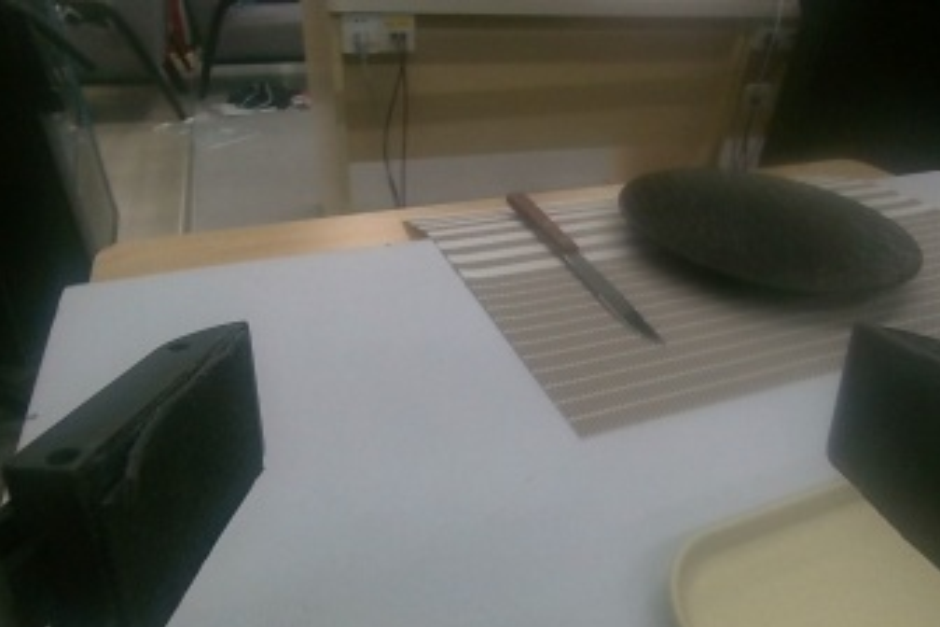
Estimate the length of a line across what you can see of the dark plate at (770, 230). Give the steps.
True span ≈ 20.4 cm
Opposite edges: (623, 195), (918, 269)
Span in the image = √((918 − 623)² + (269 − 195)²) = 304 px
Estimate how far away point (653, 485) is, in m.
0.26
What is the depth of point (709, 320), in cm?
37.2
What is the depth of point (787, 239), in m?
0.45
